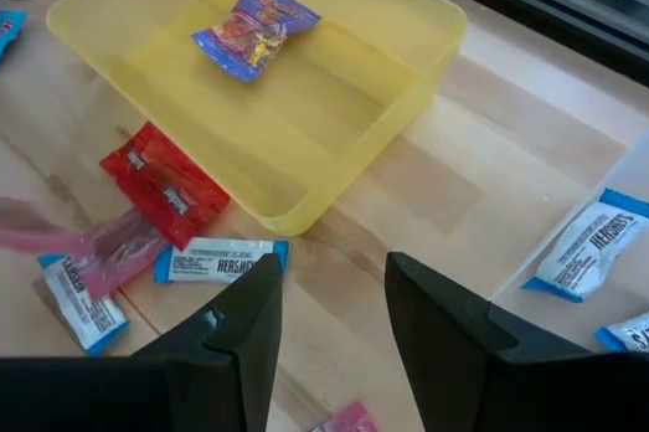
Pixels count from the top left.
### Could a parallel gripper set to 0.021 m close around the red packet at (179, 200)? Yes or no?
No

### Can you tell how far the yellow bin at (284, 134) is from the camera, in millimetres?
About 311 mm

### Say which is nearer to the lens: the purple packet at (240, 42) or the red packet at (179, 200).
The red packet

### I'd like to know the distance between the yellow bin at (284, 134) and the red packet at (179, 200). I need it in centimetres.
About 9 cm

